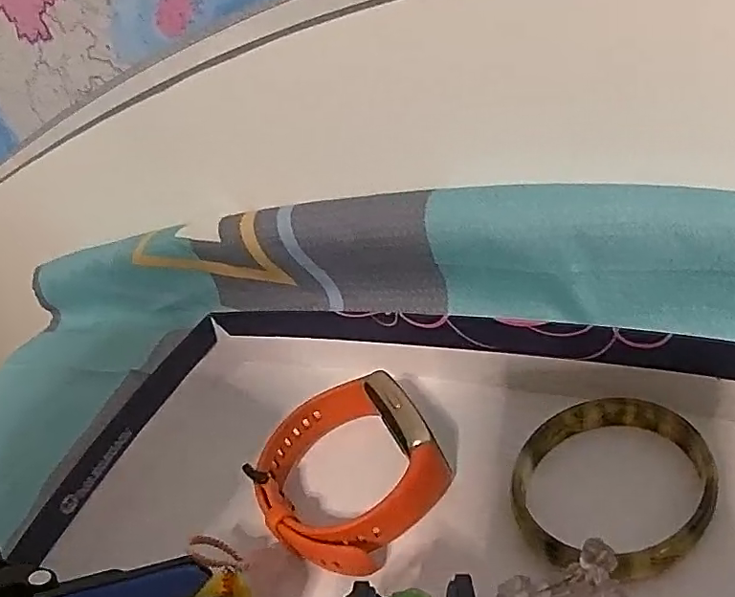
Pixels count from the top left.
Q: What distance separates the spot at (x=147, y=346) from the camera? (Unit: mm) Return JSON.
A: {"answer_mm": 356}
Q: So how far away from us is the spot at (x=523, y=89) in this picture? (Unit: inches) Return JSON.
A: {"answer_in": 8.9}
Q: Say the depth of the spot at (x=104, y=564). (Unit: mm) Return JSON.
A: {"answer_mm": 196}
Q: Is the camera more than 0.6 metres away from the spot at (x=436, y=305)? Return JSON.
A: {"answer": false}
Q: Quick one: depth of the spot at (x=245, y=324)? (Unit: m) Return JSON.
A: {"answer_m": 0.270}
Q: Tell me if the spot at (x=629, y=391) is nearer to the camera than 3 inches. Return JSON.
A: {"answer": false}
